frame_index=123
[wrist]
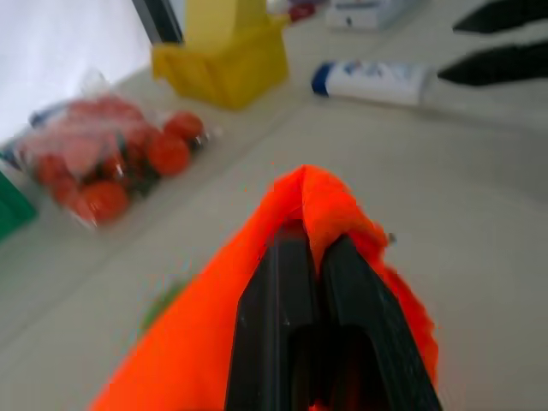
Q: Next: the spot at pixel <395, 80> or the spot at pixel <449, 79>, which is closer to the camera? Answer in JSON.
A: {"estimate": "spot at pixel <449, 79>"}
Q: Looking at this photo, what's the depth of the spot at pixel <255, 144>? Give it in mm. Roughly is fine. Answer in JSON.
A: {"estimate_mm": 345}
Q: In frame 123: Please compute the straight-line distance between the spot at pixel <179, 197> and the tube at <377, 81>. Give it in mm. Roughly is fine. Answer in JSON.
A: {"estimate_mm": 221}
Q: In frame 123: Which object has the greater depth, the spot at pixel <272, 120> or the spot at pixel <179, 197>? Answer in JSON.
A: {"estimate": "spot at pixel <272, 120>"}
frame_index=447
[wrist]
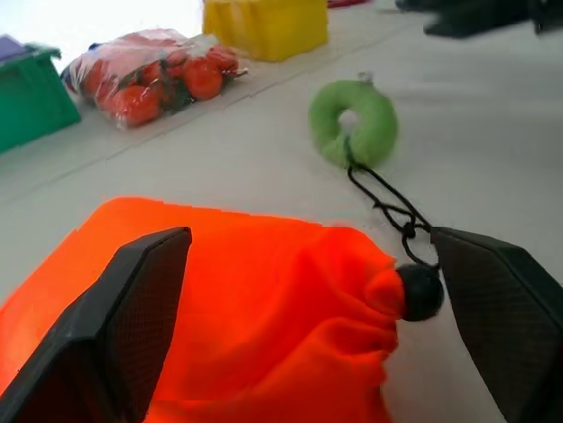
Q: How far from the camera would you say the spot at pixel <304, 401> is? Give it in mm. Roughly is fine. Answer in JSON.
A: {"estimate_mm": 86}
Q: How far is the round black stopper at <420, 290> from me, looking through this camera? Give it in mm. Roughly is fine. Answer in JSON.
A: {"estimate_mm": 93}
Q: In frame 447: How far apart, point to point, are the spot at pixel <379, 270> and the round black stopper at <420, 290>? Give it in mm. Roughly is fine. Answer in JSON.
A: {"estimate_mm": 12}
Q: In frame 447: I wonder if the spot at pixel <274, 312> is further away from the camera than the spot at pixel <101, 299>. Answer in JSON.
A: {"estimate": true}
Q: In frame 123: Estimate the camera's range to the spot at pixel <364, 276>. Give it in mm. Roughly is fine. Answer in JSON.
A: {"estimate_mm": 64}
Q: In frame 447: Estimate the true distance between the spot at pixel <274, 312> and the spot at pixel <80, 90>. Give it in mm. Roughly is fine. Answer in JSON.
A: {"estimate_mm": 440}
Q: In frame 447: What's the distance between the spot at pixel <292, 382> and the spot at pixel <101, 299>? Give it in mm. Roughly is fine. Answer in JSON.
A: {"estimate_mm": 50}
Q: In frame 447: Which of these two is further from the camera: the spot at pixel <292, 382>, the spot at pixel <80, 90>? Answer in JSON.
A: {"estimate": "spot at pixel <80, 90>"}
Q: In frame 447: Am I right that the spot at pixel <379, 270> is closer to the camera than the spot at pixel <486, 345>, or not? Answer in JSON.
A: {"estimate": false}
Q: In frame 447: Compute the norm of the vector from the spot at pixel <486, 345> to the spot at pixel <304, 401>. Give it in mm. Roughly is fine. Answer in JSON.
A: {"estimate_mm": 43}
